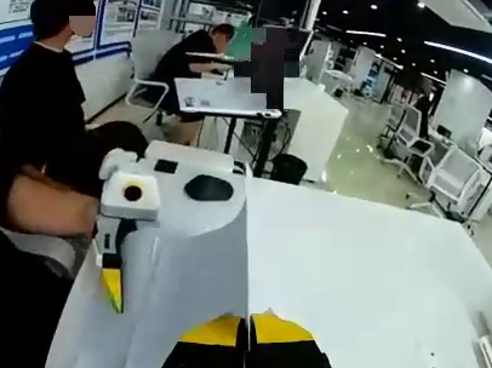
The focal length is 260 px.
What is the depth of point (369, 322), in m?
0.360
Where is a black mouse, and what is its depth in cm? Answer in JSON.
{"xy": [204, 188], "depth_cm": 52.5}
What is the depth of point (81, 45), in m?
1.631
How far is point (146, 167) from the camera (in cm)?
56.3
